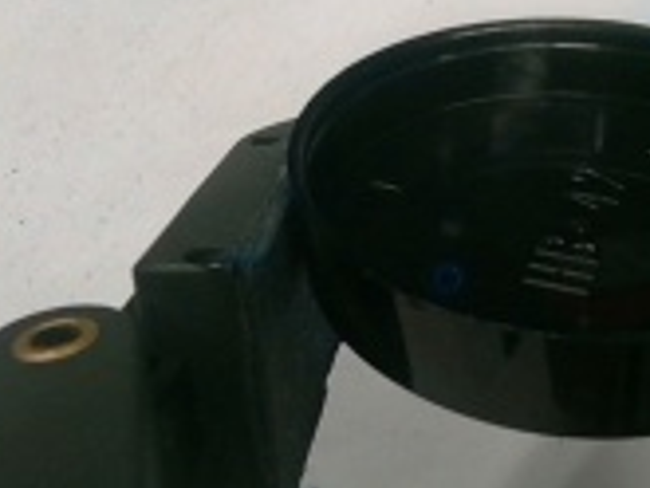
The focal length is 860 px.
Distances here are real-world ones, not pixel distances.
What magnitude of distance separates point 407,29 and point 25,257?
8.7cm

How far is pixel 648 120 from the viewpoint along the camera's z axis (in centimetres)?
8.6

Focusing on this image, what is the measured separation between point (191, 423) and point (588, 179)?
0.047 m

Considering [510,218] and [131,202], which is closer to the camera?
[510,218]

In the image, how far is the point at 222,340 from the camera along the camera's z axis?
66mm

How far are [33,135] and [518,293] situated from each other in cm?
14.1

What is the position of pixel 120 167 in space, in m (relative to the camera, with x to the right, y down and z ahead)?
(-0.039, -0.015, 0.185)

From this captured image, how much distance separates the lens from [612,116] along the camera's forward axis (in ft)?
0.286

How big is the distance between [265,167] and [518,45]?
0.029m

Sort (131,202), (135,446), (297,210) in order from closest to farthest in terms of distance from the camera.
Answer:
(135,446)
(297,210)
(131,202)

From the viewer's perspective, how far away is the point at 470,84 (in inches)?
3.45

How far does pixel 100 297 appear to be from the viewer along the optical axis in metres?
0.170

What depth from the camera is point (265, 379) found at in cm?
6.6

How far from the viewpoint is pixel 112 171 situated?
0.607ft

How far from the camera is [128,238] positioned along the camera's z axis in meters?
0.175

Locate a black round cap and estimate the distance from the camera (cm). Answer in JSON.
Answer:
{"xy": [585, 210], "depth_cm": 8.5}

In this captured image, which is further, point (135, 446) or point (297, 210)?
point (297, 210)

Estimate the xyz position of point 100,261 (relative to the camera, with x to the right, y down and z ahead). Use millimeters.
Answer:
(-41, 3, 174)
